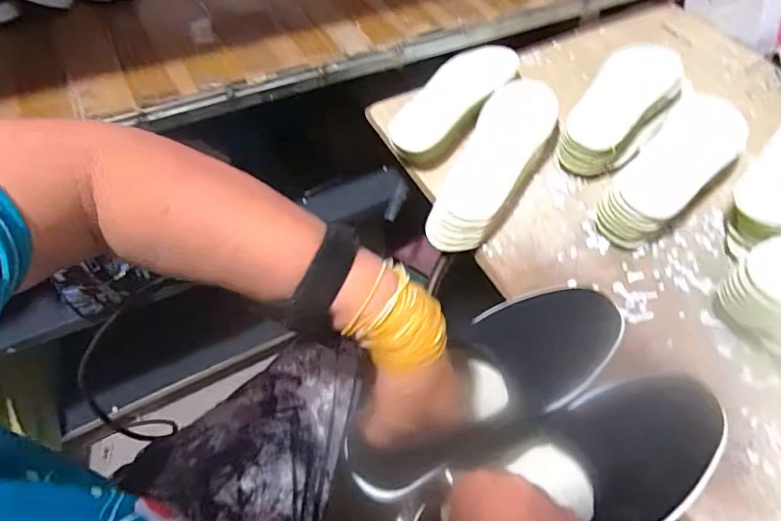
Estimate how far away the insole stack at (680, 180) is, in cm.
56.5
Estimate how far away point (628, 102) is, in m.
0.58
